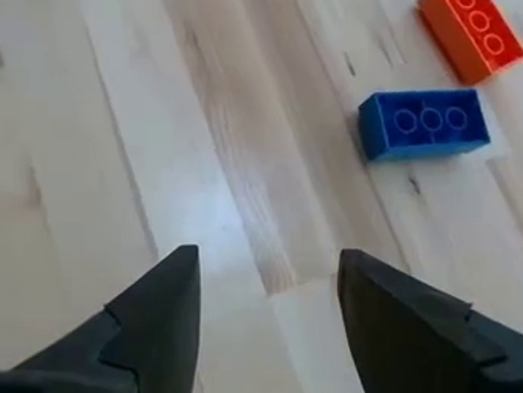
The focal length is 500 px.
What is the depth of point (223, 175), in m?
0.25
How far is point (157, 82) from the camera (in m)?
0.26
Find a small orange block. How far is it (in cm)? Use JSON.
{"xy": [480, 43], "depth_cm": 28.8}
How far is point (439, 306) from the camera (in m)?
0.08
